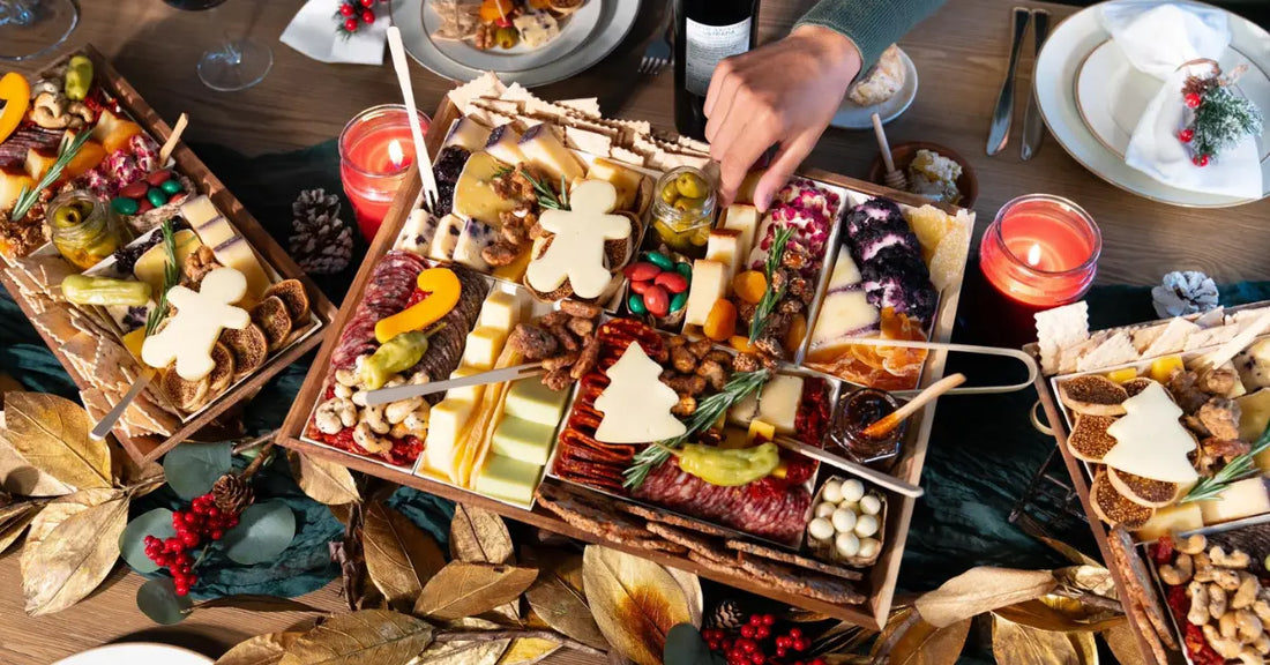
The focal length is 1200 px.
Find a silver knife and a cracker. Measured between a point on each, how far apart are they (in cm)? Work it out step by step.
Silver knife: at (453, 383), depth ≈ 83.7 cm
Cracker: at (796, 560), depth ≈ 80.1 cm
Difference across the image ≈ 26.1 cm
Depth difference = 83.7 − 80.1 = 3.6 cm
Total distance = √(difference across the image² + depth difference²) = √(26.1² + 3.6²) = 26.3 cm
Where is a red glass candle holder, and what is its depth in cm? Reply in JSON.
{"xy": [376, 162], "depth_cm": 100.8}
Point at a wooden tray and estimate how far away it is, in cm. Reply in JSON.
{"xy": [546, 518], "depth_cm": 83.1}
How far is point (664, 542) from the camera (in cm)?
82.3
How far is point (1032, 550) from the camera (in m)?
0.906
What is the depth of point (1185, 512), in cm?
80.2
